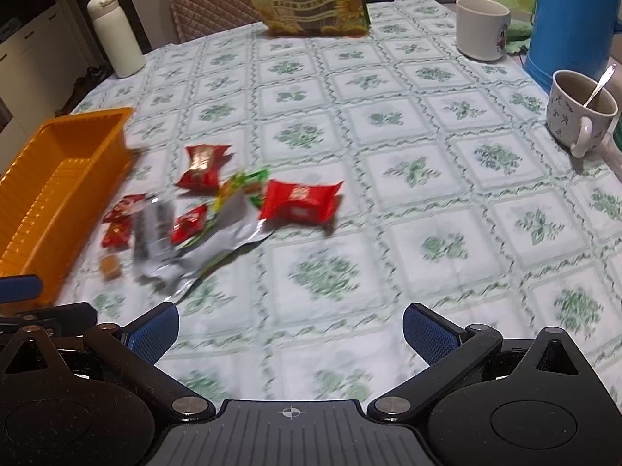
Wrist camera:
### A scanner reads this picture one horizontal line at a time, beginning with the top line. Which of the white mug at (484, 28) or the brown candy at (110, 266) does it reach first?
The white mug.

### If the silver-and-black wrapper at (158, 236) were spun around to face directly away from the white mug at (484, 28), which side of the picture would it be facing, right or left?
Left.

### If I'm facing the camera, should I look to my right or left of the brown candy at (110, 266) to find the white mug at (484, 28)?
Left.

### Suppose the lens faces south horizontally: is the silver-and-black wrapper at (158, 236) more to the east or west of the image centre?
East.

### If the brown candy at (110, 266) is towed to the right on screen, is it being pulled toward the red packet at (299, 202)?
Yes.

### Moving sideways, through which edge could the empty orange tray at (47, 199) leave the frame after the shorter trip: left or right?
Left.

